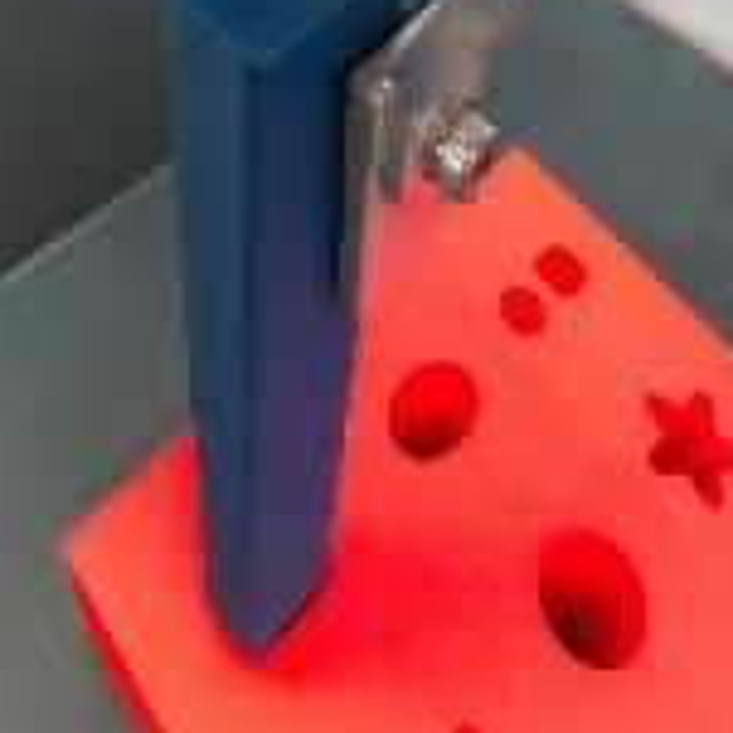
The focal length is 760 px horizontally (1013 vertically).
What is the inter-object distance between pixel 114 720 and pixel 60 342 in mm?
126

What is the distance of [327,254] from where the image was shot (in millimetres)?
136

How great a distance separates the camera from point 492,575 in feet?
0.808

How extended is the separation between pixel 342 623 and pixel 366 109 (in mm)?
147

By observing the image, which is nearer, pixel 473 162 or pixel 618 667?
pixel 473 162

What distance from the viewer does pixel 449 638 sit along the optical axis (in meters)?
0.234

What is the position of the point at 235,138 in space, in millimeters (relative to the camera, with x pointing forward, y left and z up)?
(109, 19, 25)

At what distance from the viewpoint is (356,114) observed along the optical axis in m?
0.115

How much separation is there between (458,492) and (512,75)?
21.1 cm

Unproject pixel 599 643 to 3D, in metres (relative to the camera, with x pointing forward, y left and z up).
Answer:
(0.272, -0.080, -0.072)

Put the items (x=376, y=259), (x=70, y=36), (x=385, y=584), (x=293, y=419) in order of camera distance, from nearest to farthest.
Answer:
(x=376, y=259) → (x=293, y=419) → (x=385, y=584) → (x=70, y=36)

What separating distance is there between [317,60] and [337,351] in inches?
2.29

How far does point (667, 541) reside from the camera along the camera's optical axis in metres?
0.262

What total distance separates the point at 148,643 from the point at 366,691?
6.5cm

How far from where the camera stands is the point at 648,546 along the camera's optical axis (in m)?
0.261

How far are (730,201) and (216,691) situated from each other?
283mm

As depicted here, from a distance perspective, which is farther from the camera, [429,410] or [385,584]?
[429,410]

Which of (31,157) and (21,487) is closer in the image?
(21,487)

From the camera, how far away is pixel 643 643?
245 millimetres

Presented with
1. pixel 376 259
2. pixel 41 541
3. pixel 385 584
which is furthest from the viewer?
pixel 41 541

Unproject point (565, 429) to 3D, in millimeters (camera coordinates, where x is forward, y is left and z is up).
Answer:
(276, -70, -17)

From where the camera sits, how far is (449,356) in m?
0.283

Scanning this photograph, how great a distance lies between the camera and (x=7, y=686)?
25.1 centimetres
